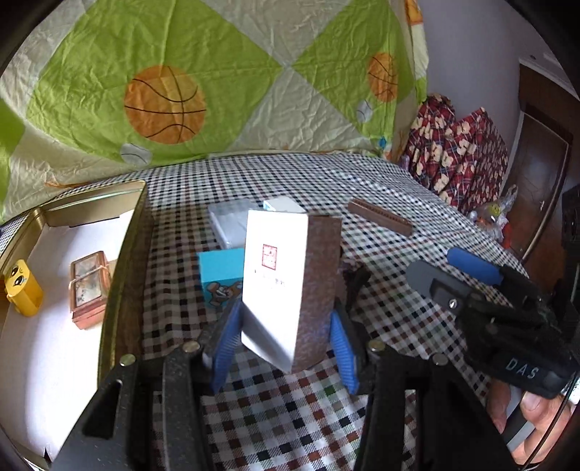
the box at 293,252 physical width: 4.4 cm
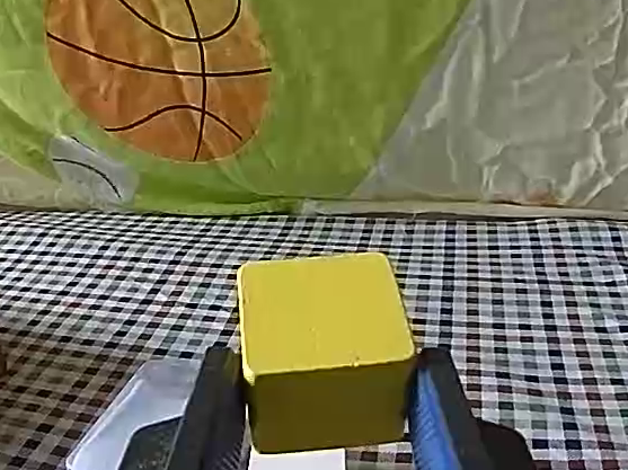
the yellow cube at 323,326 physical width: 2.9 cm
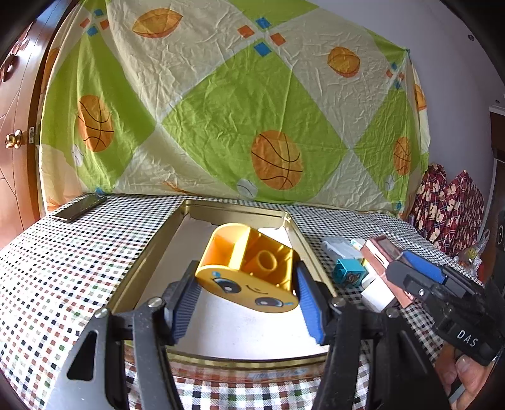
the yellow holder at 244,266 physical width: 5.1 cm
